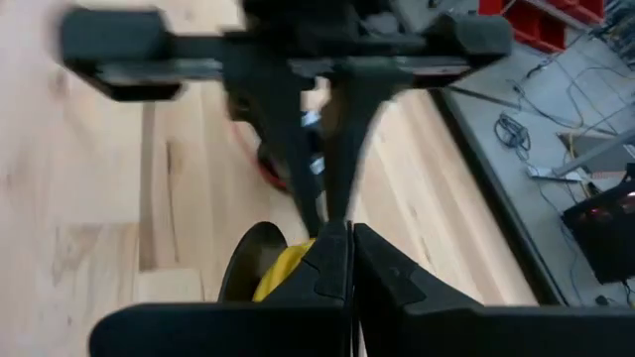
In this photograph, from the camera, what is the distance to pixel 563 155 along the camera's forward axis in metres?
2.575

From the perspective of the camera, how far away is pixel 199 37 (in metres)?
0.127

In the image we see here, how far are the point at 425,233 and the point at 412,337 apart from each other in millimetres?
271

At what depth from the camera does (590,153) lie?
108.16 inches

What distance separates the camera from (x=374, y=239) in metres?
0.090

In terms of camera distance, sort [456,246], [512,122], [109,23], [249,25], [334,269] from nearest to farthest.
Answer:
1. [334,269]
2. [109,23]
3. [249,25]
4. [456,246]
5. [512,122]

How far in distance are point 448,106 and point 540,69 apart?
3.957 m

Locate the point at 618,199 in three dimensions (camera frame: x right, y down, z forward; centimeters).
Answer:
(178.0, 11.7, 189.2)

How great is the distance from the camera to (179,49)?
0.120 m

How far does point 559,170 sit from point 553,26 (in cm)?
131.9

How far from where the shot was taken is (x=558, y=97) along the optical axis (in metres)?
3.278

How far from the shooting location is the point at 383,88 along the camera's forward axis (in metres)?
0.141

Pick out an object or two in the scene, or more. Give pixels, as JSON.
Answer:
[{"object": "reel", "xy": [248, 268]}]

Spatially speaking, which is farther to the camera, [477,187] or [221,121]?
[477,187]

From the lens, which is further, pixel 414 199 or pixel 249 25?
pixel 414 199

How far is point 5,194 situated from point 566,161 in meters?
3.183

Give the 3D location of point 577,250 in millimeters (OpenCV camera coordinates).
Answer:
(1539, 418, 1891)

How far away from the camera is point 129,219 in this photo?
7.92 inches
